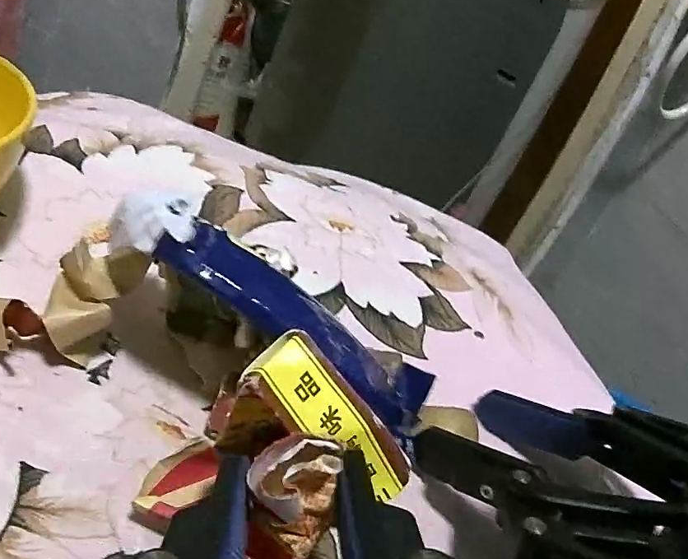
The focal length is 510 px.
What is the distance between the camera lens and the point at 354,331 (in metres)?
0.231

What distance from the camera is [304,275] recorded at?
0.239 metres

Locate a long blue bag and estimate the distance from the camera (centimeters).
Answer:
(276,299), 15.3 centimeters

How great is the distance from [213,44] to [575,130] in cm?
68.4

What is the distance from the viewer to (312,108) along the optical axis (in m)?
1.167

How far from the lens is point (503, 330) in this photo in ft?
0.875

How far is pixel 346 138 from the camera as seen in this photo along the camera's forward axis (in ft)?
3.727

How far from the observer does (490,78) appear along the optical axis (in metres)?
1.145

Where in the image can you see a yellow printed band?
(326, 410)

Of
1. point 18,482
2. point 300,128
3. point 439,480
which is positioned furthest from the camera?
point 300,128

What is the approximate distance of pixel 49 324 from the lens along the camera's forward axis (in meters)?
0.143

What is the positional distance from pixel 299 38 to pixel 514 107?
59.4cm

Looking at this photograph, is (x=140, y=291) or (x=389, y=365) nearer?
(x=140, y=291)

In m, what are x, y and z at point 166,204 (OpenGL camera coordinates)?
(-0.058, 0.026, -0.161)

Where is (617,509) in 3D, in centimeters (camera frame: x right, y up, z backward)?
(8.5, -6.5, -12.5)

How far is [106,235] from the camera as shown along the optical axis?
0.669 feet

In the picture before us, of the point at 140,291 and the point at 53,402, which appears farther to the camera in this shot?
the point at 140,291

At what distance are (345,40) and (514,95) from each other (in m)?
0.463

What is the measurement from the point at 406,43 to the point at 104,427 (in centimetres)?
106.5
